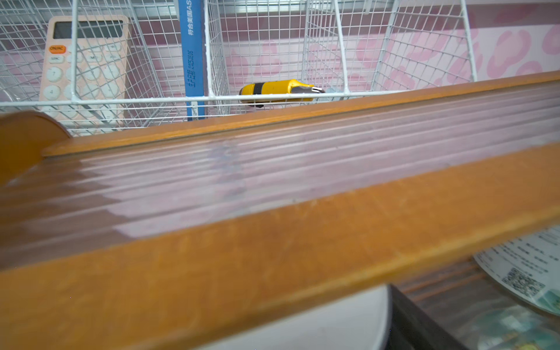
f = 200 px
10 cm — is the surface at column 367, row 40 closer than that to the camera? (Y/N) N.
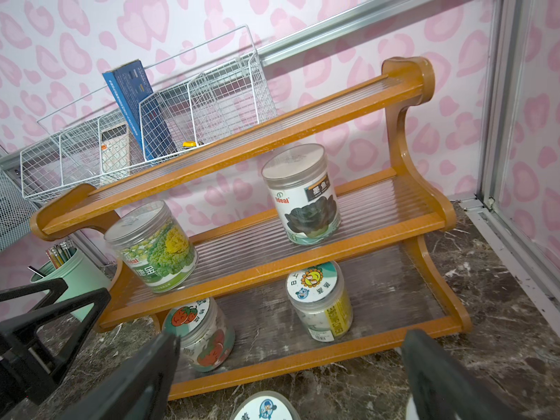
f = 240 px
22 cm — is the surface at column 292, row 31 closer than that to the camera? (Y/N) N.
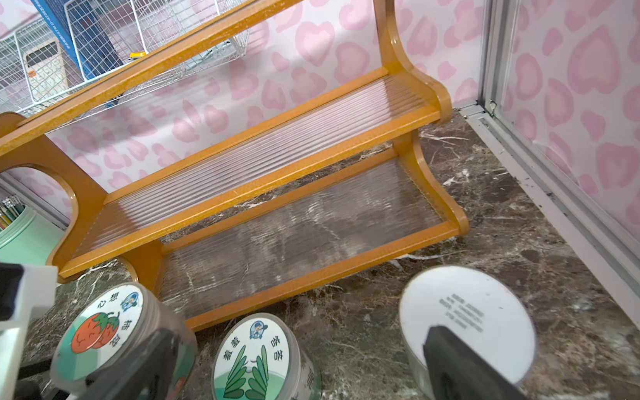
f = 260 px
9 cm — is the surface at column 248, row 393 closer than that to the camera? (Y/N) N.
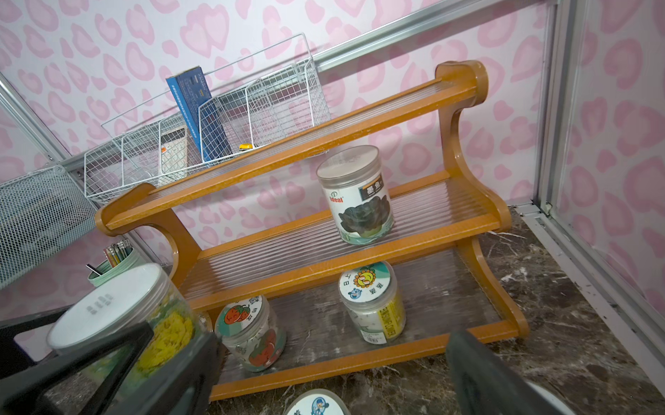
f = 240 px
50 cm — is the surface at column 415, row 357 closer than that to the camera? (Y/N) Y.
